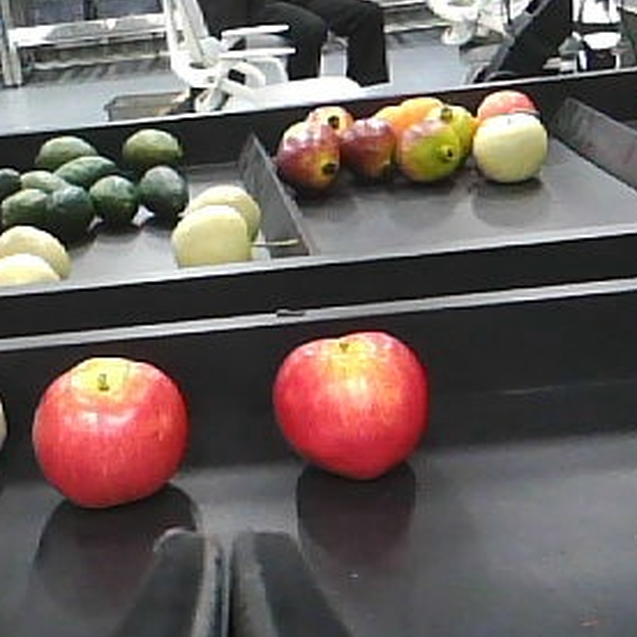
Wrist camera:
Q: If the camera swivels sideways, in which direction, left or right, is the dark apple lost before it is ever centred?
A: Right
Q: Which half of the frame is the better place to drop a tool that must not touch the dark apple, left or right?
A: Right
